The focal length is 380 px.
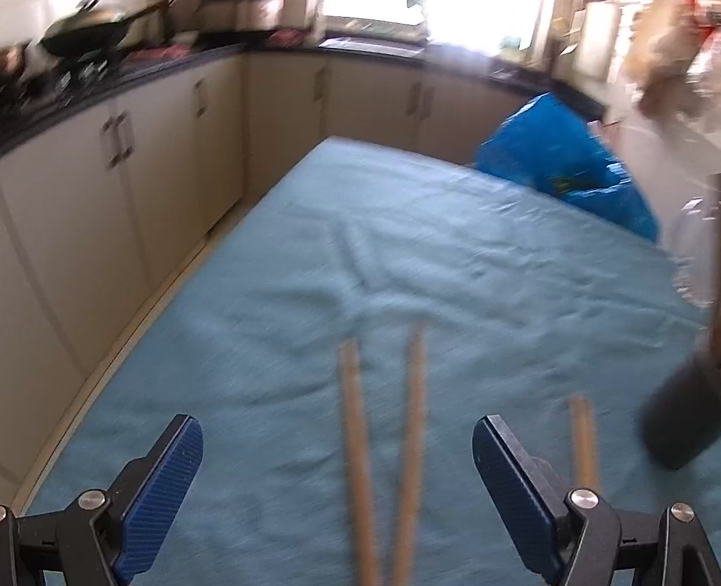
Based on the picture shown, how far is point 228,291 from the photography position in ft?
0.964

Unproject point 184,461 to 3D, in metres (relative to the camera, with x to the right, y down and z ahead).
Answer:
(-0.049, 0.047, 0.091)

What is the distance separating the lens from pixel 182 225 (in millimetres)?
1277

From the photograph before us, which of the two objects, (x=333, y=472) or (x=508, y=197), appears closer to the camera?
(x=333, y=472)

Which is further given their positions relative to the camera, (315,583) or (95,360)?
(95,360)

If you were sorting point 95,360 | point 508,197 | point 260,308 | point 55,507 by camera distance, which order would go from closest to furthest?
point 55,507 → point 260,308 → point 508,197 → point 95,360

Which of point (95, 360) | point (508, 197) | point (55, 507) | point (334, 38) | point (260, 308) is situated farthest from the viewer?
point (334, 38)

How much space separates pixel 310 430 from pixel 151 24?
1.839m

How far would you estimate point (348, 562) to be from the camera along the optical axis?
161mm

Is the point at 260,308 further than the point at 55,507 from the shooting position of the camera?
Yes

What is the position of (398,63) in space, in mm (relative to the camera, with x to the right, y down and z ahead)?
(152, -860, 1244)

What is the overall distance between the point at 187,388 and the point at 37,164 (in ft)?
2.482

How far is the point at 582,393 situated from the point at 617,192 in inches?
19.29

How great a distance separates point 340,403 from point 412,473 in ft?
0.211

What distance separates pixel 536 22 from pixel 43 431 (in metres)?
2.557

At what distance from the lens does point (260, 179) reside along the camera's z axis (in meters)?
1.694

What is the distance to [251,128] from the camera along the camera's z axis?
60.04 inches

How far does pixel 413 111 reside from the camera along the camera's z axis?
4.439 ft

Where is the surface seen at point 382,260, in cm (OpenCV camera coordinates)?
(2.0, -3.0, 35.5)

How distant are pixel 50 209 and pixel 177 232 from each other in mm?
617

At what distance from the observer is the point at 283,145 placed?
1.557m

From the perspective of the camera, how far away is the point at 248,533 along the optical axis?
16.4cm

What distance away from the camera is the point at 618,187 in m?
0.566
